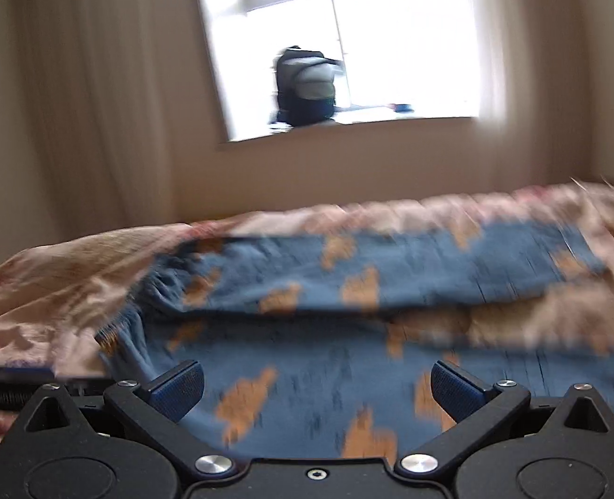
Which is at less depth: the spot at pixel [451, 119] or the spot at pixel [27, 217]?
spot at pixel [451, 119]

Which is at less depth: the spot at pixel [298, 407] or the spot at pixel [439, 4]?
spot at pixel [298, 407]

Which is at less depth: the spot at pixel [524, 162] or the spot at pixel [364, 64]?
spot at pixel [524, 162]

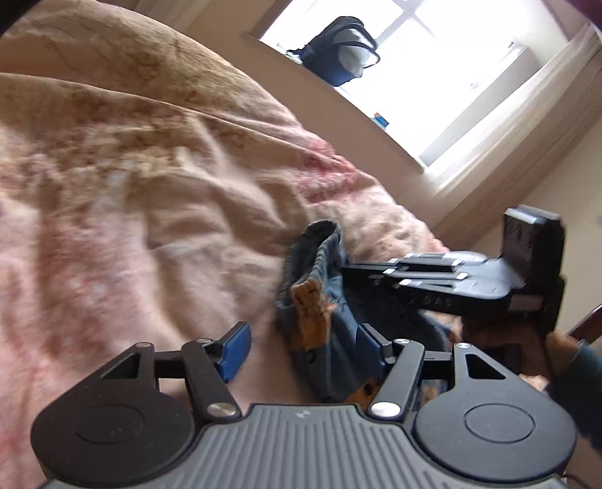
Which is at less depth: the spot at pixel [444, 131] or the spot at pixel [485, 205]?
spot at pixel [485, 205]

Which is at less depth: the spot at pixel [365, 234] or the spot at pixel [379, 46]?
spot at pixel [365, 234]

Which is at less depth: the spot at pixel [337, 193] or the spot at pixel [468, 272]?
spot at pixel [468, 272]

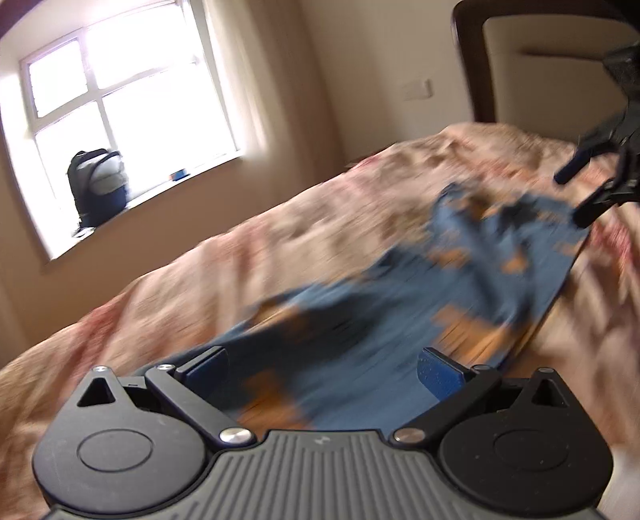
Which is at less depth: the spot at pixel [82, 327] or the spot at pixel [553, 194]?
spot at pixel [82, 327]

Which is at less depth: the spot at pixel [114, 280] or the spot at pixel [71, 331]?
spot at pixel [71, 331]

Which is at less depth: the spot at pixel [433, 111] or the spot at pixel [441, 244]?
spot at pixel [441, 244]

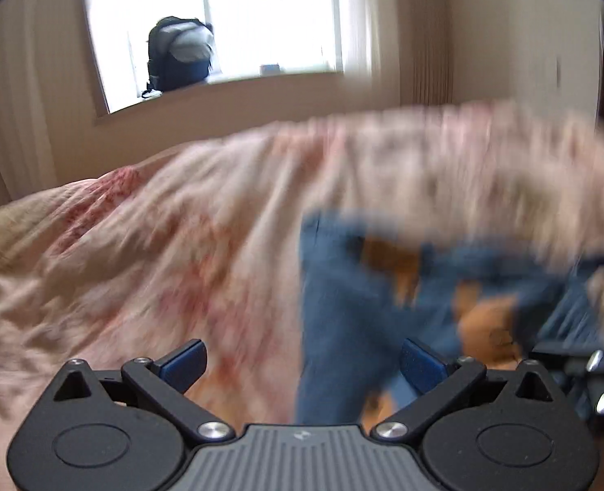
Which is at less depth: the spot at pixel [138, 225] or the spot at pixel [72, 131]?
spot at pixel [138, 225]

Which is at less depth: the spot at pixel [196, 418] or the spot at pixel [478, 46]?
spot at pixel [196, 418]

